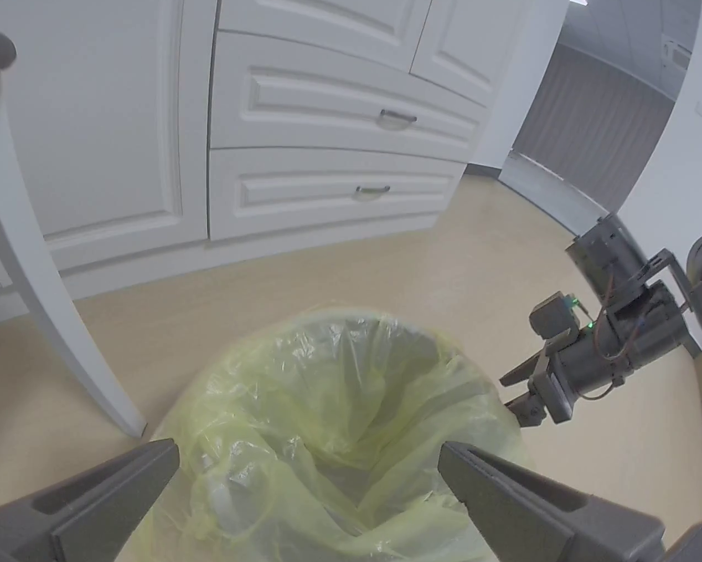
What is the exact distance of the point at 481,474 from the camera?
0.224 ft

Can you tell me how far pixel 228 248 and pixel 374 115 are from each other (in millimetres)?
415

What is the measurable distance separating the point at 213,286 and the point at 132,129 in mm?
327

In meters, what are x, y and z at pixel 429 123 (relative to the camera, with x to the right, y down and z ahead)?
(0.202, -0.392, 0.671)

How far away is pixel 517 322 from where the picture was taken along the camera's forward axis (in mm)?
776

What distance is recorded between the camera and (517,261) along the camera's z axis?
110.8cm

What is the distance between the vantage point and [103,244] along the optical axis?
376 millimetres

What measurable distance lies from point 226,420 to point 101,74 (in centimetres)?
43.7

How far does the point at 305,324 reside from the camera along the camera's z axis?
0.217 metres

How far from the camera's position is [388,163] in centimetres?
68.3

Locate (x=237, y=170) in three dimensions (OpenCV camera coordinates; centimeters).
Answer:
(-19.4, -19.7, 46.5)

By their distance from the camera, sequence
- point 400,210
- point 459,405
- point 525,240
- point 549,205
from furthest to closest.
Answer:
point 549,205 → point 525,240 → point 400,210 → point 459,405

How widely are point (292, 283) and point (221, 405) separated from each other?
0.471 metres

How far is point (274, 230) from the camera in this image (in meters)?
0.621

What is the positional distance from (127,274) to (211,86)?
1.217 feet

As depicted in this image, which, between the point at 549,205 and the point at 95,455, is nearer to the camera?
the point at 95,455

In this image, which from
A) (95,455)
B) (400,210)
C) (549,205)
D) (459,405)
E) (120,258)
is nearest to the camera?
(459,405)

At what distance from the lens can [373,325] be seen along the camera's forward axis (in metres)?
0.245

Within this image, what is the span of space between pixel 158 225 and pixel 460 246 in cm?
94.0

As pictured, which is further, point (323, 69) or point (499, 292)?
point (499, 292)

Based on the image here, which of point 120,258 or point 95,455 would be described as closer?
point 95,455

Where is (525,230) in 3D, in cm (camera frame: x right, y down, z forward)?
(97.2, -29.0, 149.6)

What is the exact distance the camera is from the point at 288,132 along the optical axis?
0.477 m
